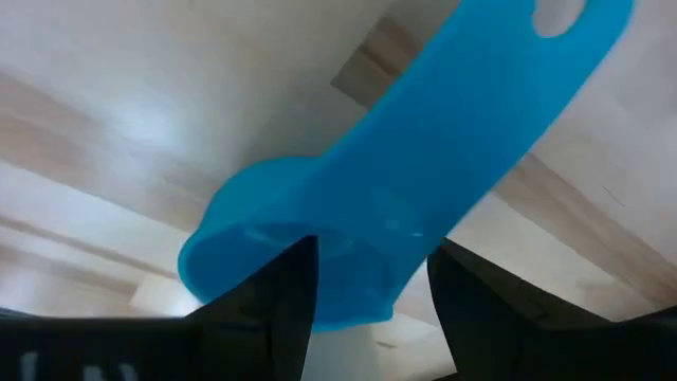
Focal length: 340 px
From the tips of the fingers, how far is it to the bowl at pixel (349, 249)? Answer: about 1 centimetre
